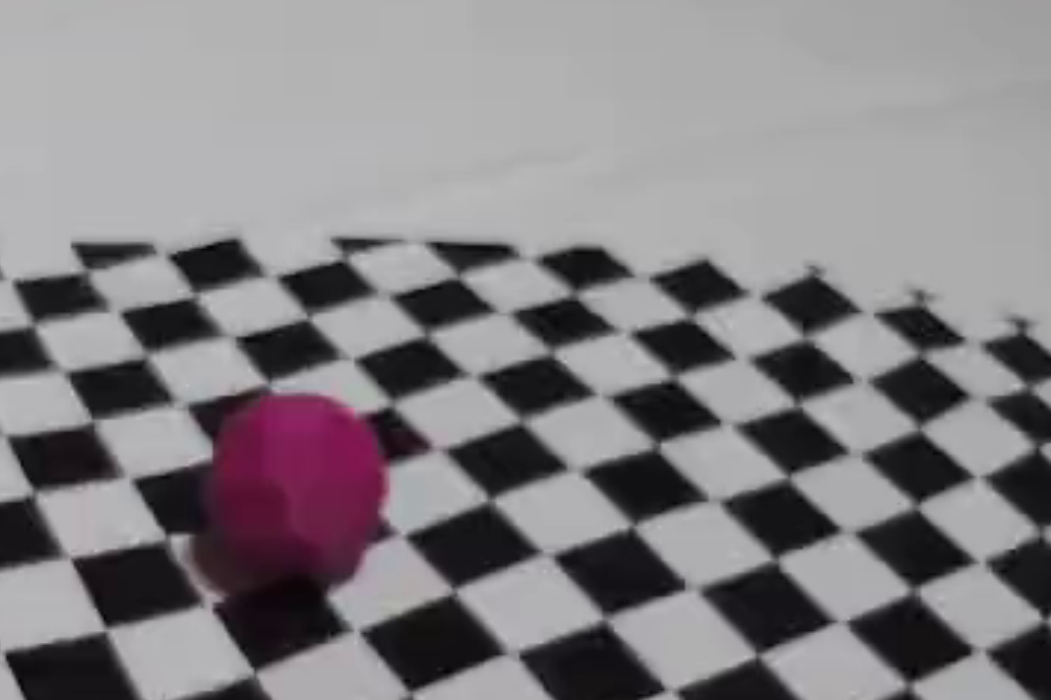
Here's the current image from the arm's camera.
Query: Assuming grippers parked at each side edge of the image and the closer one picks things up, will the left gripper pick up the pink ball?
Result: yes
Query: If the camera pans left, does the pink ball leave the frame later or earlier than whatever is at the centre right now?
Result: later
